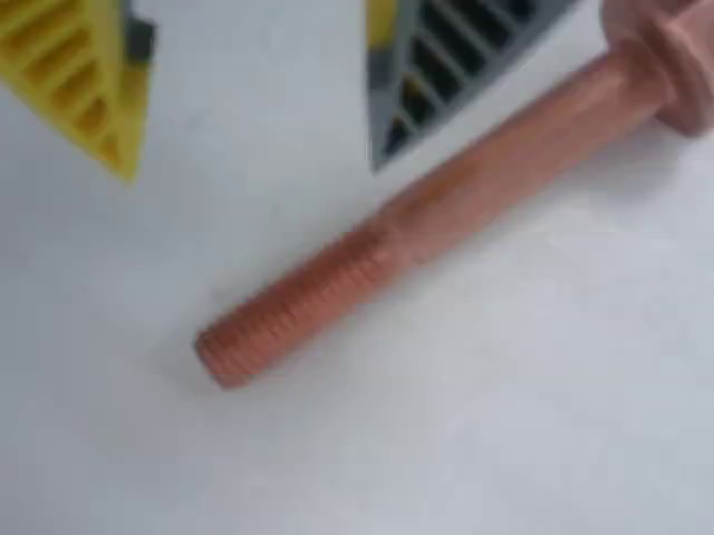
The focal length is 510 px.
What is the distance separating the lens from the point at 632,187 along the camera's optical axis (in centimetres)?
16.0

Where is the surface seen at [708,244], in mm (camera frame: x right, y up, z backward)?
(119, 5, -166)

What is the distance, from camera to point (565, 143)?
139 millimetres

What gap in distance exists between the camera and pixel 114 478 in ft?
0.528

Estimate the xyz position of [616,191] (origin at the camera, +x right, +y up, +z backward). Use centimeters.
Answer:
(8.5, 2.2, -15.9)

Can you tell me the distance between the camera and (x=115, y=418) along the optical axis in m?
0.157

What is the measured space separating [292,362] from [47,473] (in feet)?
0.275

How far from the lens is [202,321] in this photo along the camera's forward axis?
0.158 meters

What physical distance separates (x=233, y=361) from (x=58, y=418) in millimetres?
61

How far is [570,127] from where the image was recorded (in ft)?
0.455

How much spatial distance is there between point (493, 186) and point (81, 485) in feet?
0.509

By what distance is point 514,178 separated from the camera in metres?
0.140

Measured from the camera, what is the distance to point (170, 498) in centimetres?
16.4

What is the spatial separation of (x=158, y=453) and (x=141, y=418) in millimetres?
13
